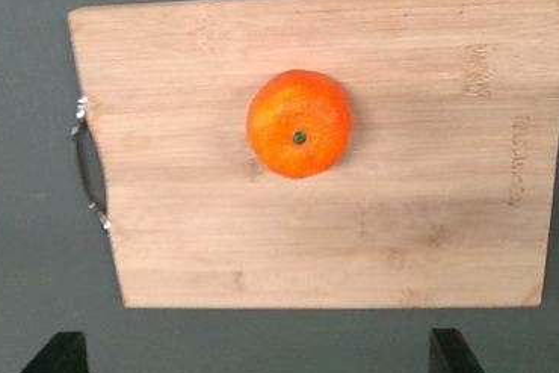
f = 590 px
The orange at pixel (298, 118) or the wooden cutting board at pixel (432, 212): which is more compact in the real world?
The orange.
hey, in this photo is the orange at pixel (298, 118) on the left or right side of the wooden cutting board at pixel (432, 212)?
Left.
In the frame, which way do you look from the orange at pixel (298, 118) to find the wooden cutting board at pixel (432, 212): down or up?
Down.
